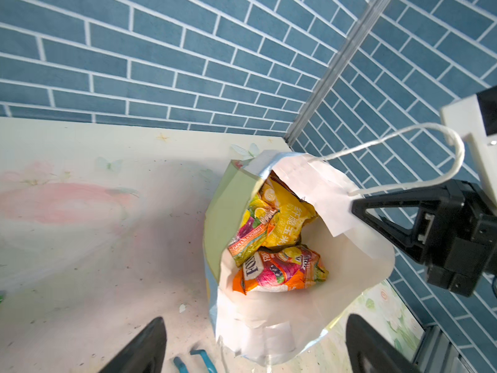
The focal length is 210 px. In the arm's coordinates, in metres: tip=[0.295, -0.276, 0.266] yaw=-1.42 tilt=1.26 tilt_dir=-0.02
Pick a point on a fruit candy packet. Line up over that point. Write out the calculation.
Fruit candy packet: pixel (289, 269)
Where the gripper would land: below the image
Offset right in the image ≈ 0.124 m
Offset up in the image ≈ 0.109 m
Image right, in the arm's axes = (cos(yaw), sin(yaw)) = (cos(-1.42), sin(-1.42)) = (0.150, -0.989)
Image up, in the arm's axes = (-sin(yaw), cos(yaw)) = (0.989, 0.150)
Move = offset right × image right + offset up × image up = 0.124 × (0.150, -0.989) + 0.109 × (0.989, 0.150) = (0.126, -0.106) m
New position = tip + move = (0.295, -0.276) + (0.126, -0.106) = (0.421, -0.382) m
Length of the move = √(0.126² + (-0.106)²) = 0.165 m
Lined up before moving (within 0.02 m)? 0.165 ≥ 0.02, so no
